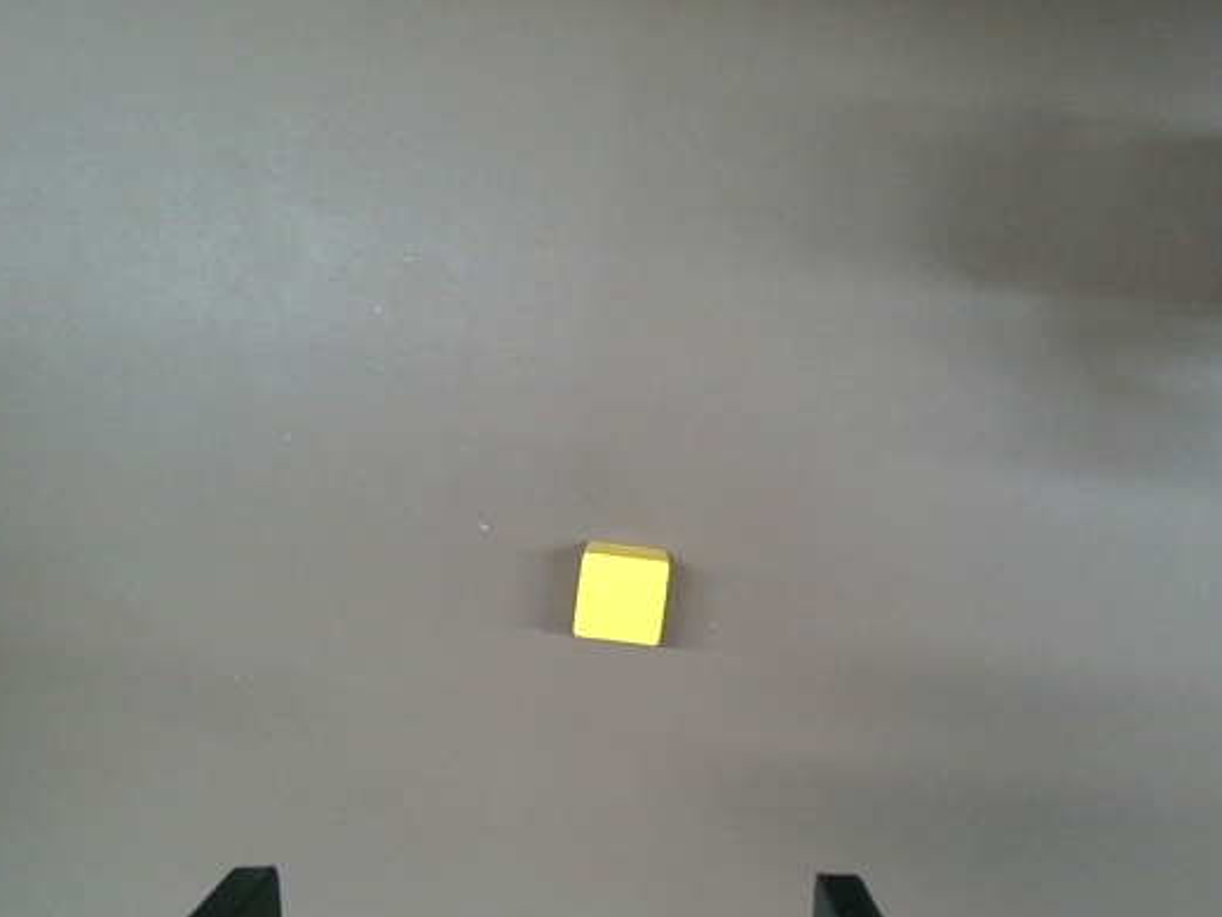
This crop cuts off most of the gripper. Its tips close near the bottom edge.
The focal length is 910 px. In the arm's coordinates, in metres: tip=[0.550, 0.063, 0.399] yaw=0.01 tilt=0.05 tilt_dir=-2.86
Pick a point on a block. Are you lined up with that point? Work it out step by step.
Block: at (620, 592)
Spot straight below the gripper: (619, 591)
Gap right in the image ≈ 0.001 m
Gap up in the image ≈ -0.001 m
Image right, in the arm's axes = (cos(yaw), sin(yaw)) = (cos(0.01), sin(0.01)) = (1.000, 0.010)
Image up, in the arm's axes = (-sin(yaw), cos(yaw)) = (-0.010, 1.000)
Move = gap right * image right + gap up * image up = 0.001 * (1.000, 0.010) + (-0.001) * (-0.010, 1.000) = (0.001, -0.001) m
Goal = tip + move = (0.550, 0.063) + (0.001, -0.001) = (0.551, 0.062) m
Distance to move = sqrt(0.001^2 + (-0.001)^2) = 0.001 m
Lined up (within 0.02 m)? 0.001 < 0.02, so yes
